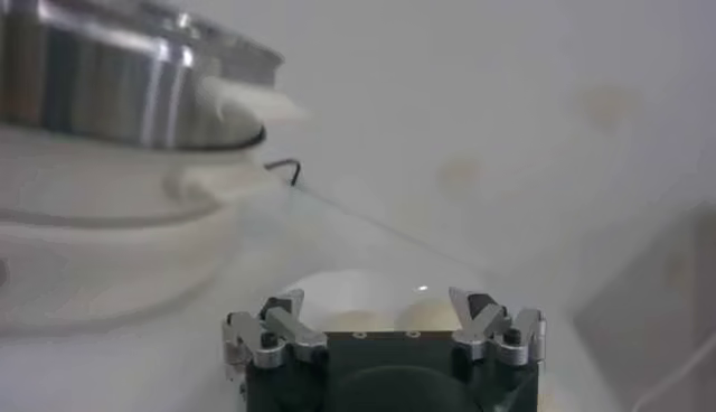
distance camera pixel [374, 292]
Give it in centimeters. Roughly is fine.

44

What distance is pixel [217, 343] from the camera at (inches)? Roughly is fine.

12

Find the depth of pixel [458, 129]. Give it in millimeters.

600

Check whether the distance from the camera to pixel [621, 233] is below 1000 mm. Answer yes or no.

yes

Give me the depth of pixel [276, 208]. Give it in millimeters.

559

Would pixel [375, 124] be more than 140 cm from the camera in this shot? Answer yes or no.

no

